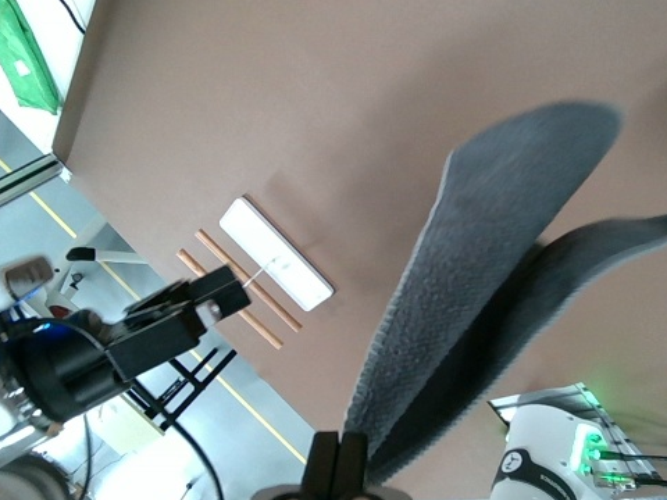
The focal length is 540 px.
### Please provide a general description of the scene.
A robot workspace with a brown tabletop is seen from a gripper's camera, with a piece of grey fabric extending upward from the gripper. A white rectangular object and two thin wooden sticks are near the table's edge, and parts of other robotic equipment are visible at the lower left and lower right. Beyond the table is a grey floor marked with a yellow line.

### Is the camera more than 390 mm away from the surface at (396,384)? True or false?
False

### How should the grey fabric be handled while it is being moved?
Grip it firmly and move it slowly.

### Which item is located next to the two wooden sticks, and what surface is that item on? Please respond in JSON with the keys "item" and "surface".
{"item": "white rectangular object", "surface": "brown tabletop"}

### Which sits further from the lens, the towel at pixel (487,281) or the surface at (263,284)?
The surface at (263,284)

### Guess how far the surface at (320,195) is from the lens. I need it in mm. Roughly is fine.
About 872 mm

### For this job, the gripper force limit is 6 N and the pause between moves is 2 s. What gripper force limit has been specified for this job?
6 N

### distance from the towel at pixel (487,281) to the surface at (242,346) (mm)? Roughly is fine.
About 1205 mm

